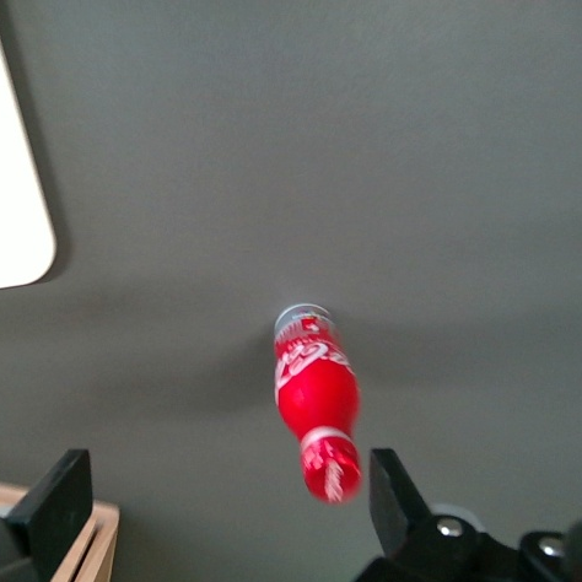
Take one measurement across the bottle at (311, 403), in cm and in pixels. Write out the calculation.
Real size ≈ 4.8 cm
Endpoints: (276, 404), (359, 402)
Apparent size = sqrt((359 - 276)^2 + (404 - 402)^2) = 83 px
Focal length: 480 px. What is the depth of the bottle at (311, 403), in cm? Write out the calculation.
Depth = focal length * real size / apparent size = 480 * 4.8 / 83 = 27.8 cm
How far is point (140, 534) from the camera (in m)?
0.440
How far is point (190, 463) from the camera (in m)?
0.417
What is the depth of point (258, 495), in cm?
42.6
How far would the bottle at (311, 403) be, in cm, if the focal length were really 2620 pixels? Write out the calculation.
Depth = focal length * real size / apparent size = 2620 * 4.8 / 83 = 151.5 cm
